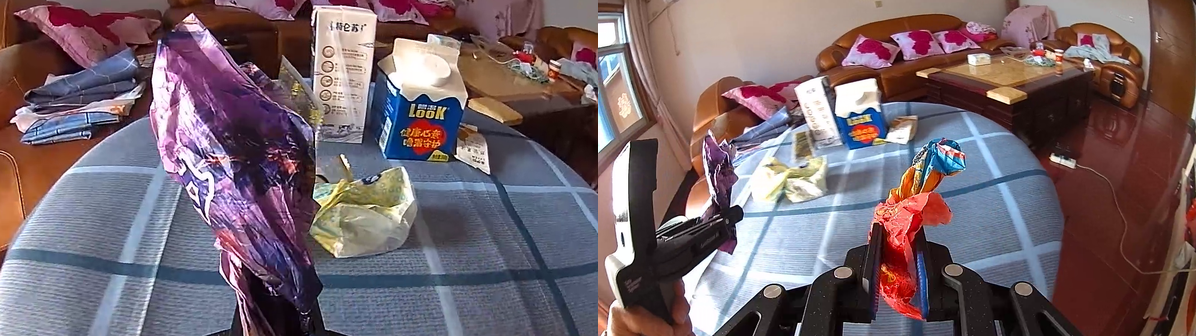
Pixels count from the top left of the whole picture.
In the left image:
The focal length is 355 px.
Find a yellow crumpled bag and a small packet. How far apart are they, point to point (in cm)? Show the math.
Yellow crumpled bag: pixel (361, 211), depth ≈ 22.1 cm
Small packet: pixel (473, 152), depth ≈ 31.5 cm
Gap across the image ≈ 15.9 cm
Depth gap = 31.5 − 22.1 = 9.4 cm
Total distance = √(gap across the image² + depth gap²) = √(15.9² + 9.4²) = 18.5 cm
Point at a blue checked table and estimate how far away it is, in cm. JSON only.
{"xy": [475, 302], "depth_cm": 20.3}
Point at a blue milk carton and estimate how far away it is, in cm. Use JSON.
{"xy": [422, 107], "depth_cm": 28.9}
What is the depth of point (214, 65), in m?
0.107
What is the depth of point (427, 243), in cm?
24.3
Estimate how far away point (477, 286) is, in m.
0.212
